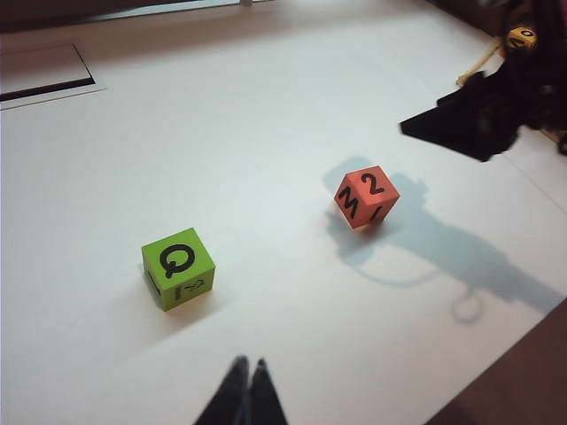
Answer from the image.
lateral correction for the green block at (x=178, y=268) = 9.7 centimeters to the left
range to the orange-red block at (x=365, y=197) from gripper tips = 39.4 centimeters
depth at the green block at (x=178, y=268) = 37.2 centimeters
